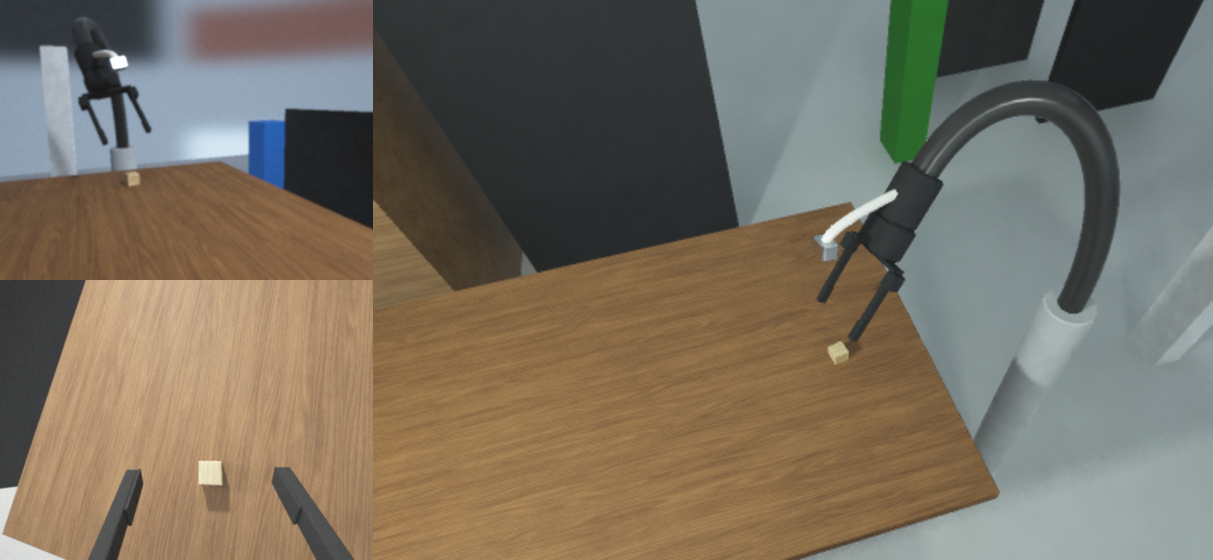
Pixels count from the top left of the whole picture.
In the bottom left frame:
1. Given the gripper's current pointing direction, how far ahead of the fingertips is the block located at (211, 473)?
Around 6.0 cm to go.
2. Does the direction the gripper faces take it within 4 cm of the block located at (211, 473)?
no
